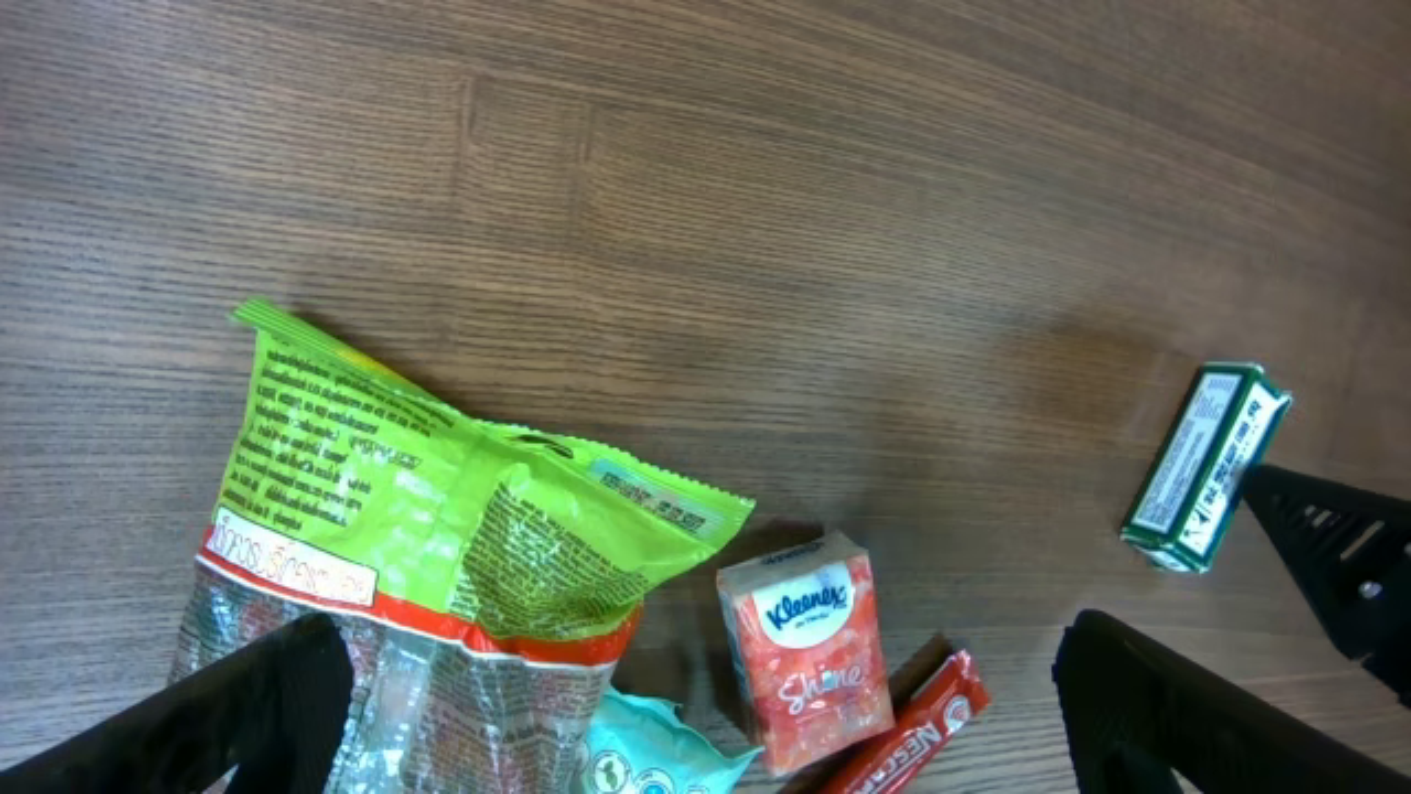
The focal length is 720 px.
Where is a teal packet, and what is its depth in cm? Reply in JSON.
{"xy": [649, 757], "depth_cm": 23.2}
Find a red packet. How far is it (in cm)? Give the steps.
Pixel: (796, 594)
Edge pixels: (785, 549), (836, 751)
Apparent span = sqrt((836 - 785)^2 + (751 - 549)^2) = 208 px
Physical span ≈ 7.5 cm
Distance = focal length * physical span / apparent span = 720 * 7.5 / 208 = 26.0 cm
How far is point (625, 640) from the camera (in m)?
0.217
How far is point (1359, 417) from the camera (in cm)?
40.7
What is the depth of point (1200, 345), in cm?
34.9
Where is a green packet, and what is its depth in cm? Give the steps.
Pixel: (488, 532)
Edge pixels: (403, 627), (488, 421)
Apparent span = sqrt((488 - 403)^2 + (627 - 421)^2) = 223 px
Physical span ≈ 5.7 cm
Distance = focal length * physical span / apparent span = 720 * 5.7 / 223 = 18.4 cm
